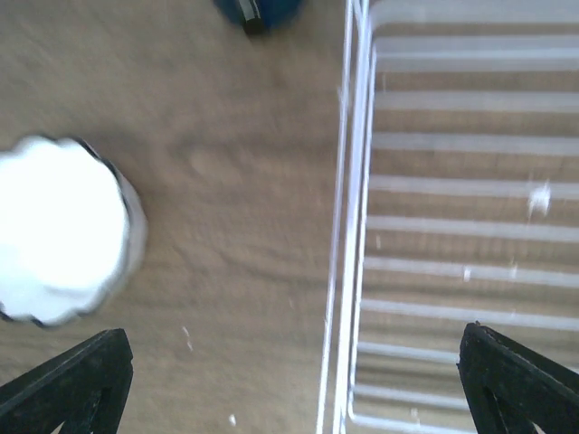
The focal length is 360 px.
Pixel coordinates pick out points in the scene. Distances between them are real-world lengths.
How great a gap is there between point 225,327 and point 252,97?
188 mm

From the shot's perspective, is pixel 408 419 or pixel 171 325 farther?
pixel 171 325

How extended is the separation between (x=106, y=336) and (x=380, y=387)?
232 millimetres

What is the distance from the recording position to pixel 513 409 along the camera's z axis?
0.076 m

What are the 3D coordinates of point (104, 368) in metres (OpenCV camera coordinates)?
(-0.044, 0.035, 0.082)

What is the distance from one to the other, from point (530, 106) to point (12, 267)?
428 mm

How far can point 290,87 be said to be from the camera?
287 millimetres

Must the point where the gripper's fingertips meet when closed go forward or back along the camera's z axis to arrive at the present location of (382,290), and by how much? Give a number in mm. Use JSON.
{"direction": "forward", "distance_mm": 173}

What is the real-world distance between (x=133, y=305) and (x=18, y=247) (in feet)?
0.357

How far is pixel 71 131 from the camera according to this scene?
1.016ft

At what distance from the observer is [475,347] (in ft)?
0.285

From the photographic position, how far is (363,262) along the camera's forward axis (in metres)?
0.271

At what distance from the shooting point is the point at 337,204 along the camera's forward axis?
27.6 centimetres

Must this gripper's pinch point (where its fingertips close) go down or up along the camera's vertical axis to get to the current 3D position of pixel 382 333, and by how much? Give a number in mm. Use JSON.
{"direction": "down", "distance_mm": 51}

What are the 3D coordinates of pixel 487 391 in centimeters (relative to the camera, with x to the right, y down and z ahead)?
(4.6, 4.0, 8.2)

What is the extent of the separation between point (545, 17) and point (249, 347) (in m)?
0.339

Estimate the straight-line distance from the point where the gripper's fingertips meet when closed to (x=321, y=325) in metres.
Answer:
0.184

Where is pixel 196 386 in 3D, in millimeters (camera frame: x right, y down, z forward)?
(-77, 133, 282)

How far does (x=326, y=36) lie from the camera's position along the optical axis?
28.6cm

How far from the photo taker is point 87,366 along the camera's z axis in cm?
7.6

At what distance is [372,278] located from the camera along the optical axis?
0.270 meters

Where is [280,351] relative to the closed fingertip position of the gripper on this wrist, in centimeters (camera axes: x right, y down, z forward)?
(-1.0, 6.7, 18.0)

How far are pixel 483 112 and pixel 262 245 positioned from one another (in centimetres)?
19.7

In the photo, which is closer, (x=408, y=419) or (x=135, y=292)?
(x=408, y=419)
